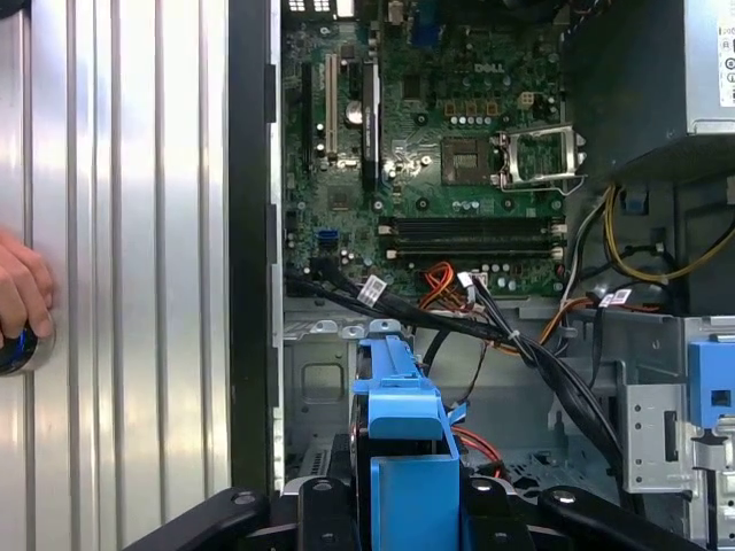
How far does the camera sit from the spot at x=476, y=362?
It's roughly 16.3 inches from the lens.
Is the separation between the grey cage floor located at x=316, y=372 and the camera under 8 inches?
No.
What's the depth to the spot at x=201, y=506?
The camera is 4.1 inches from the spot at x=201, y=506.
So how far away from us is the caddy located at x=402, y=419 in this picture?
It's 4.5 inches away.
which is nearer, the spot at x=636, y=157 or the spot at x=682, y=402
Pretty sure it's the spot at x=682, y=402.
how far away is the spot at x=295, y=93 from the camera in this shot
The camera is 15.6 inches from the spot at x=295, y=93.
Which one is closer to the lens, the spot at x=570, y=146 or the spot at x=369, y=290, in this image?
That would be the spot at x=369, y=290.
